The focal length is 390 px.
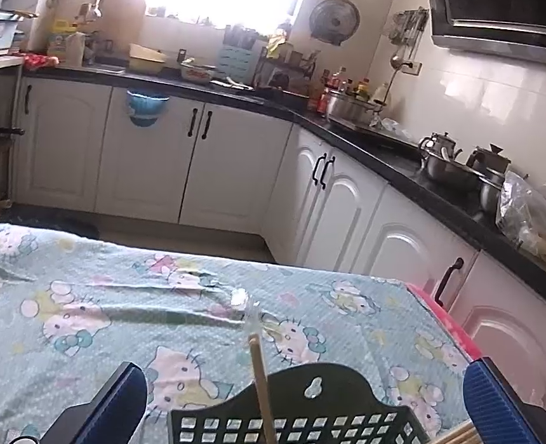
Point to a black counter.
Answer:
(416, 176)

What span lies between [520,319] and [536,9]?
1122 millimetres

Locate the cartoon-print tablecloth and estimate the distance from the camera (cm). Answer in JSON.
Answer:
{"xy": [78, 315], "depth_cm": 41.8}

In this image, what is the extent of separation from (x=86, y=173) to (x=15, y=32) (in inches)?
29.37

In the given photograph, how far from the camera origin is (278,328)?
51.2 cm

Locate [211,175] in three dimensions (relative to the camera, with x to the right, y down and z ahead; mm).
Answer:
(-286, -216, 1790)

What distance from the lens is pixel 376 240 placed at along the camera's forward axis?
1.071 metres

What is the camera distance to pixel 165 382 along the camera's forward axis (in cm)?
36.8

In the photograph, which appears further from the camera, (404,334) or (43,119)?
(43,119)

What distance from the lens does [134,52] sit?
1.759 metres

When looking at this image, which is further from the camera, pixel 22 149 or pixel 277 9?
pixel 277 9

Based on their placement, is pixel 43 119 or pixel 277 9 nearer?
pixel 43 119

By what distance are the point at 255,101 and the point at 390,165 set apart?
904 millimetres

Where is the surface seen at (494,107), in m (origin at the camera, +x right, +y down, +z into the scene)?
(0.874, -0.485, 1.348)

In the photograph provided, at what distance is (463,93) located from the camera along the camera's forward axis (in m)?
1.530

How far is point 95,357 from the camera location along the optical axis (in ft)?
1.211

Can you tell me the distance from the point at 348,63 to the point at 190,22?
967 millimetres

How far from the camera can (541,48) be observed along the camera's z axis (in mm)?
1043

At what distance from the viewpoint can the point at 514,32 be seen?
1145mm
